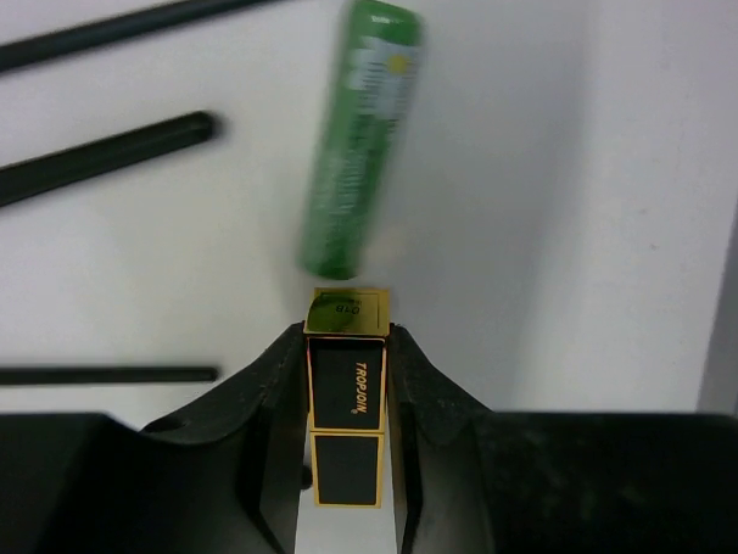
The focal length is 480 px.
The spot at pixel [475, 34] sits 12 centimetres from the camera.
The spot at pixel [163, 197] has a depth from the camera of 14 centimetres.
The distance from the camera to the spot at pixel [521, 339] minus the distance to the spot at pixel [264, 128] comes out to 3 centimetres.
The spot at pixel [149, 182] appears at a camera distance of 14 centimetres.
